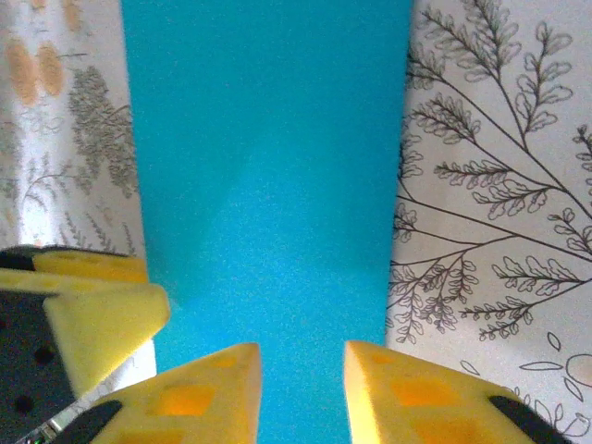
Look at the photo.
depth from camera for the flat paper seen at (267, 166)
(in cm) Answer in a sentence.
Measured from the camera, the flat paper seen at (267, 166) is 11.9 centimetres away.
State how much farther from the camera point (62, 87) is than point (413, 384). (in cm) Answer in a sentence.
Measured from the camera, point (62, 87) sits behind point (413, 384) by 13.4 centimetres.
Point (524, 398) is how far from the camera? (in cm) Tell me briefly.
In camera coordinates, point (524, 398) has a depth of 9.8 centimetres.
Could you estimate how far point (216, 99) is from the camera? (in cm) Tell me briefly.
The camera depth at point (216, 99) is 12.1 centimetres.
